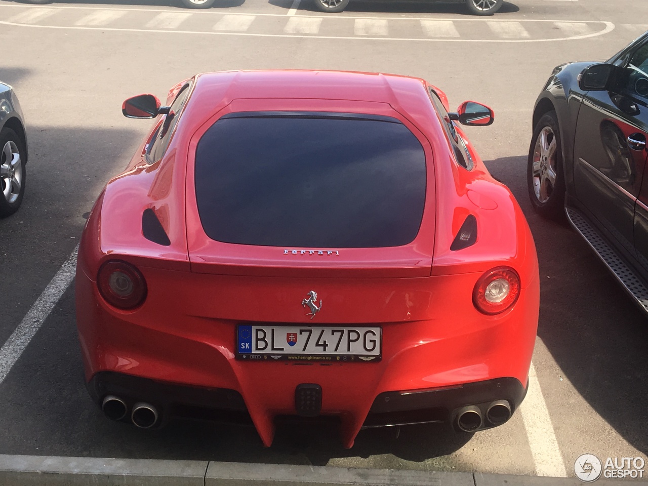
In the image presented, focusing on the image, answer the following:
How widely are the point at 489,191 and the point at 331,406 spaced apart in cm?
121

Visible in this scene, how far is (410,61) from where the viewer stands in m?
12.0

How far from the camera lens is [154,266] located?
8.74 ft

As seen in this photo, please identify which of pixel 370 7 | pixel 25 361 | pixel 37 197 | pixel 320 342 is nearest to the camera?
pixel 320 342

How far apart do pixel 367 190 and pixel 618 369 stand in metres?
1.92

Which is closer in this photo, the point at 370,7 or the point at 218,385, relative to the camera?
the point at 218,385

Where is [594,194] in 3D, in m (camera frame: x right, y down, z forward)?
(1.69, -0.30, 4.66)

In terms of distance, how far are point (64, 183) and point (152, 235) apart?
4.03 metres

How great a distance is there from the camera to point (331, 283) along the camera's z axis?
103 inches

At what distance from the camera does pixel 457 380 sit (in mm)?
2771

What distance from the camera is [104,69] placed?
1082 cm

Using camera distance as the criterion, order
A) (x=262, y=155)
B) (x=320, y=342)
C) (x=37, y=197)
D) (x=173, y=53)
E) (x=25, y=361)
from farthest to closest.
1. (x=173, y=53)
2. (x=37, y=197)
3. (x=25, y=361)
4. (x=262, y=155)
5. (x=320, y=342)

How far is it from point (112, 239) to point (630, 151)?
2848 mm

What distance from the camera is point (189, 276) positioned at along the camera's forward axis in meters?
2.64

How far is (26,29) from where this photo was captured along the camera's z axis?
13625 millimetres

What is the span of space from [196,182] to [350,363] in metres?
0.98

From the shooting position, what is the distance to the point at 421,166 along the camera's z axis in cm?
315

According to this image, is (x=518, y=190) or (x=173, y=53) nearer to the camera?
(x=518, y=190)

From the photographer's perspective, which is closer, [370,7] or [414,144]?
[414,144]

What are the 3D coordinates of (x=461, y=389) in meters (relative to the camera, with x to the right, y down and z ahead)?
(0.52, 0.55, 2.79)

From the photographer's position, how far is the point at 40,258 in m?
5.08

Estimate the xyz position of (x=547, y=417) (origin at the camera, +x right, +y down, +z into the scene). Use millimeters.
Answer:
(1073, 837, 3574)

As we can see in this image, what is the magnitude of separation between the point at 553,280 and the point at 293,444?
246 centimetres
